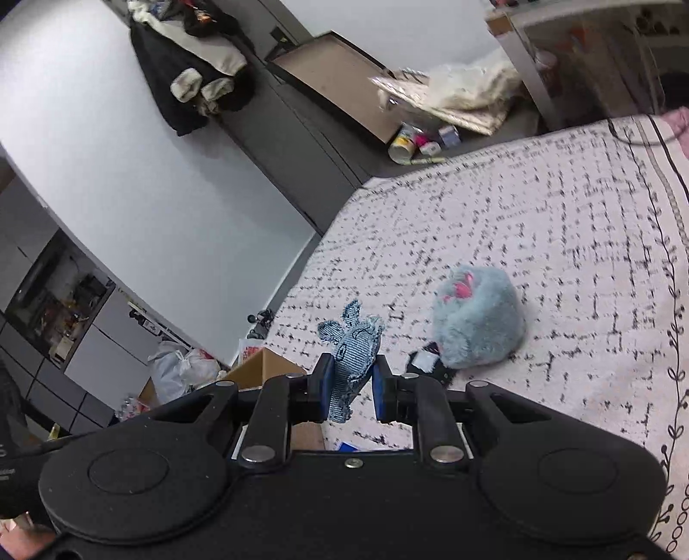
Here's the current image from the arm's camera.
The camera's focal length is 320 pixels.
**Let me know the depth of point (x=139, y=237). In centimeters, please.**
117.3 cm or so.

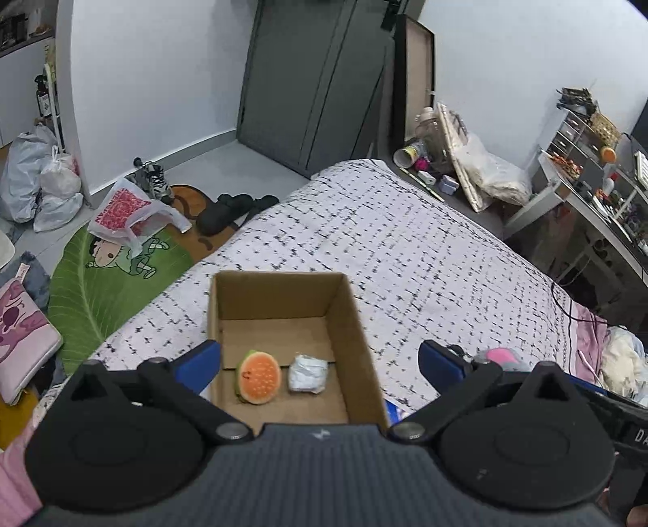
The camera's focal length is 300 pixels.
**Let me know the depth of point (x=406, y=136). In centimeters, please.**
80.5 cm or so.

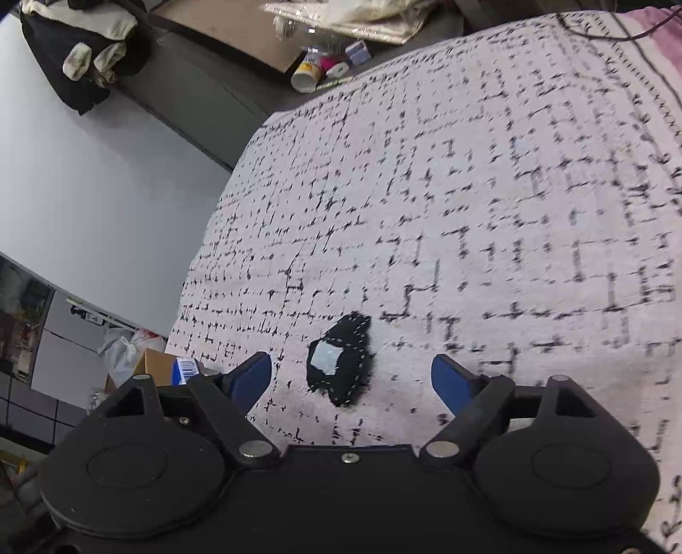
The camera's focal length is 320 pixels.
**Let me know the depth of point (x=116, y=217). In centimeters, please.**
109.2 cm or so.

